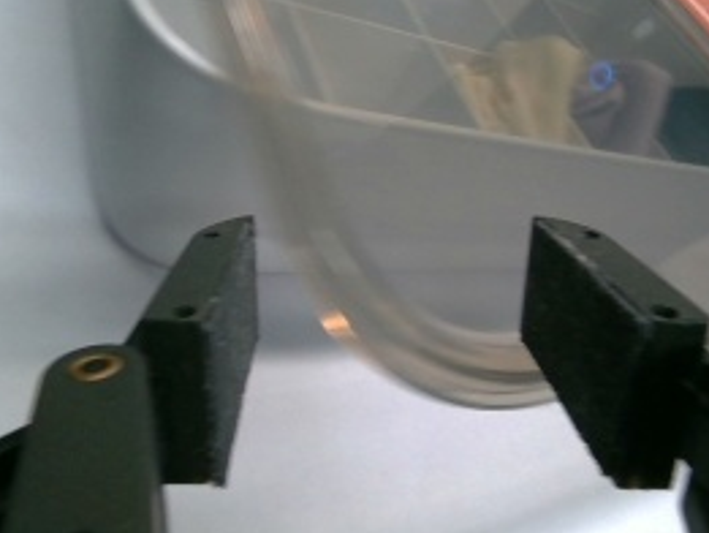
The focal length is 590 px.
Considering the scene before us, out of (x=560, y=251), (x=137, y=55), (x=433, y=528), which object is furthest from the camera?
(x=433, y=528)

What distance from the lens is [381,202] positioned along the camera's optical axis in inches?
7.04

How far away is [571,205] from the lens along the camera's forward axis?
8.37 inches

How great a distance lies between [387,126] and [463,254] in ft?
0.263

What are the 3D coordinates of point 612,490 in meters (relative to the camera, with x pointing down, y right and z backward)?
(0.081, 0.093, -0.218)

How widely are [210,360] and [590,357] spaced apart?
0.053m

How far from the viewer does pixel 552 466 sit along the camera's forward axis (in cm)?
21.1

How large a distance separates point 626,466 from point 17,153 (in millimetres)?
187

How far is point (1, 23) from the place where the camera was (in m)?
0.211

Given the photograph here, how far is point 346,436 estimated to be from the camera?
0.591 ft

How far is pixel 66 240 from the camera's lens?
6.82 inches

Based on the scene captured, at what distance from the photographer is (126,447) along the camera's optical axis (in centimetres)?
5.8

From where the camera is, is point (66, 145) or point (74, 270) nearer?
point (74, 270)

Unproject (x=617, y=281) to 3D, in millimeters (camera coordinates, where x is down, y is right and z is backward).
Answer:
(2, 37, -84)

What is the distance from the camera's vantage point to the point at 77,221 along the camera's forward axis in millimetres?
178

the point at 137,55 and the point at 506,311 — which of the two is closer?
the point at 137,55

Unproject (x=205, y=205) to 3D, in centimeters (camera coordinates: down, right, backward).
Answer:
(-1.7, -4.2, -16.4)

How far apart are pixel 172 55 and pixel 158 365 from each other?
6.6cm

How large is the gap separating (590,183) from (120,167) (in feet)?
0.503

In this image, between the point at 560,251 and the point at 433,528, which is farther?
the point at 433,528

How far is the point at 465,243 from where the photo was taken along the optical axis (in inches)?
8.39

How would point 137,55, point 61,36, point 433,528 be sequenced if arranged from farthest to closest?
1. point 61,36
2. point 433,528
3. point 137,55

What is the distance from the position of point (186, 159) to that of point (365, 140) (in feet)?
0.150
